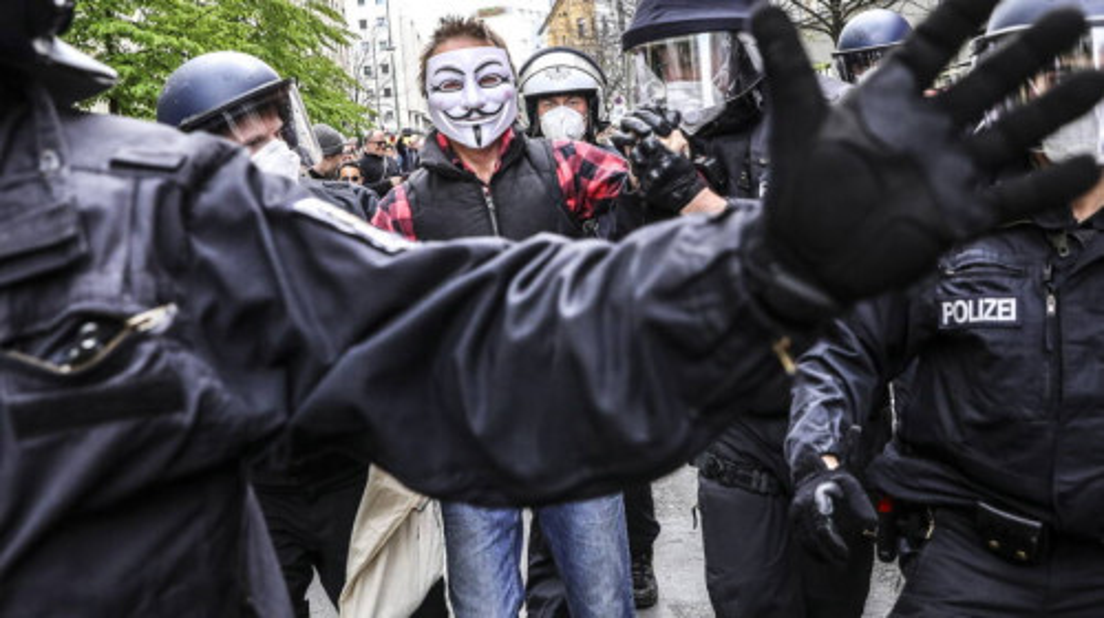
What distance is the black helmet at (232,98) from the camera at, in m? 3.26
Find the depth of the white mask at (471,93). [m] 3.38
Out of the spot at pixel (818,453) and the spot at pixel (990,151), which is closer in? spot at pixel (990,151)
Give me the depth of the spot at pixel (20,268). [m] 1.91
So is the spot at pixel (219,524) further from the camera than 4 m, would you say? No
